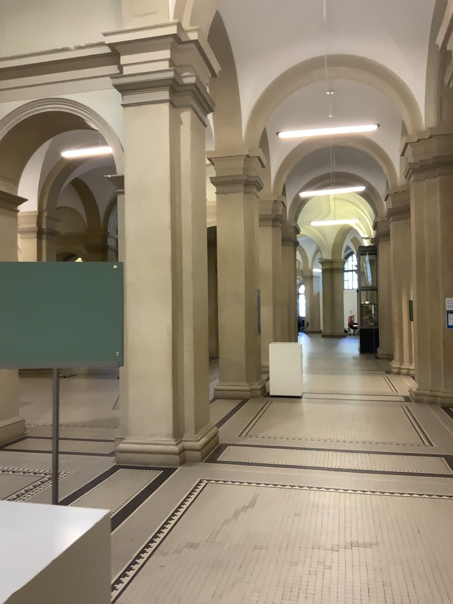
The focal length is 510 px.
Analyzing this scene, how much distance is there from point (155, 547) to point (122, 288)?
2.26m

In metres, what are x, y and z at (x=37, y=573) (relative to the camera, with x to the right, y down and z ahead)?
(-0.46, 0.68, 1.23)

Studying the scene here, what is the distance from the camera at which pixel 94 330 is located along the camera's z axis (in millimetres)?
1933

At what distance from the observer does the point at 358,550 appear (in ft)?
11.1

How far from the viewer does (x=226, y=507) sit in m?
4.11

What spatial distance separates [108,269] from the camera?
195cm

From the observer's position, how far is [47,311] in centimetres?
192

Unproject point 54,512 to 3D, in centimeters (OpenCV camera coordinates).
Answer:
(-52, 65, 152)

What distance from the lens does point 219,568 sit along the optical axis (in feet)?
10.3

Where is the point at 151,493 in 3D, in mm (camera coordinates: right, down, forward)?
(-647, 1716, 4383)

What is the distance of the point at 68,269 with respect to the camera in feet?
6.33

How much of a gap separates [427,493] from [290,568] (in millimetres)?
1813

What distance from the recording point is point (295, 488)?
4516 mm

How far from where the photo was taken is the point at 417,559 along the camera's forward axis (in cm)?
326
